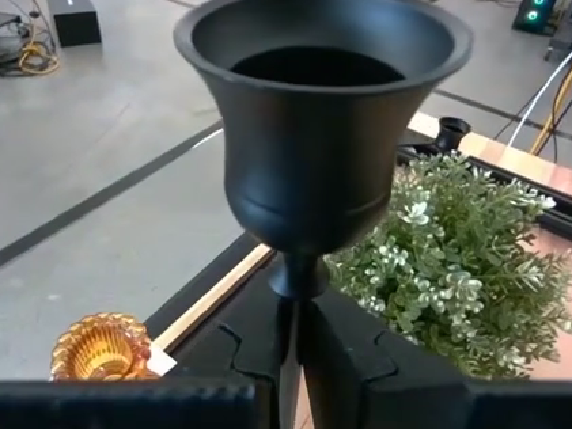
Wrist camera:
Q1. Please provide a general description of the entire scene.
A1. A black, goblet-shaped holder is positioned upright between the dark jaws of a gripper in the foreground. A leafy plant with pale tips stands to the right, and an amber, ribbed glass dish is at the lower left. Behind them is a grey floor with dark lines, along with cables and electronic equipment.

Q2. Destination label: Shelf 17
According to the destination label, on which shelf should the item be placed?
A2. The item should be placed on shelf 17.

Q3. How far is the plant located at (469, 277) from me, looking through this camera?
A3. 268 millimeters.

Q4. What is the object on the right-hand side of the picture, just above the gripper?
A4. It is a bushy green plant with whitish tips.

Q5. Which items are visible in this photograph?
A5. Black holders, plant, amber glass dish, gripper, cables

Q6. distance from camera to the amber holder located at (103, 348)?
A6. 170 millimeters.

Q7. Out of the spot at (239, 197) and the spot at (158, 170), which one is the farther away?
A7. The spot at (158, 170).

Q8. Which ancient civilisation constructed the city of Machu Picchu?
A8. The Inca civilisation

